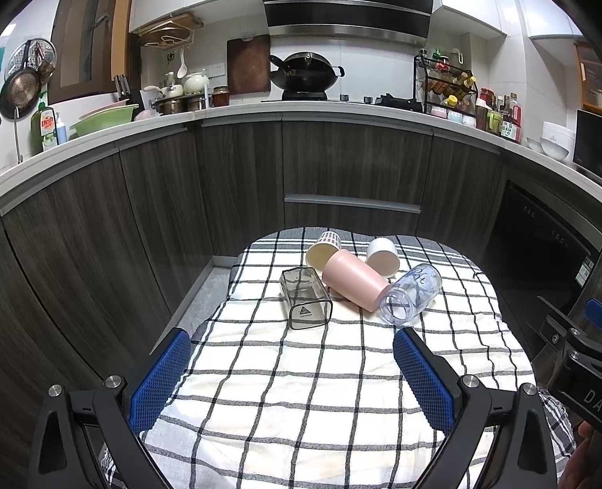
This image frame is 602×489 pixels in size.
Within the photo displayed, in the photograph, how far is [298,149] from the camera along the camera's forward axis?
3.006 feet

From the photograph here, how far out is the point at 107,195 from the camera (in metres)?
0.50

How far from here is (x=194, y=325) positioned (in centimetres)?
93.8

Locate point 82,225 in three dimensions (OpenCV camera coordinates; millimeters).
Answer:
(-530, -57, 420)

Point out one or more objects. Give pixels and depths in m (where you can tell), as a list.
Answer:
- cream striped cup (322, 250): 0.465 m
- pink cup (354, 279): 0.397 m
- checked cloth (294, 388): 0.279 m
- white cup (383, 256): 0.456 m
- smoky square cup (304, 297): 0.359 m
- clear printed cup (410, 294)

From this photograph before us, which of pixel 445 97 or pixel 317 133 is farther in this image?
pixel 445 97

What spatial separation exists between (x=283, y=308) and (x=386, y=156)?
0.75 metres

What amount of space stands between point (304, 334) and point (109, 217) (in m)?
0.59

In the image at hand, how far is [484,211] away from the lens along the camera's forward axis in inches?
35.64

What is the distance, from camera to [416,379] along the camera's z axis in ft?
0.26

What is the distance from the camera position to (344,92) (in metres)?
1.23

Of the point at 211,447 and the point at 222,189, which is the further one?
the point at 222,189

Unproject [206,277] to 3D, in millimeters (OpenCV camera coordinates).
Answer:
(-485, 165, 1188)

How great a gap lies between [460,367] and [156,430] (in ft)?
1.45

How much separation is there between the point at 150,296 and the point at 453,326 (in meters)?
0.88

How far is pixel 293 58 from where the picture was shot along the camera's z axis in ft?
2.73

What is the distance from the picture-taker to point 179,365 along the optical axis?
0.09 m

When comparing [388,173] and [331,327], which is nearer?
[331,327]
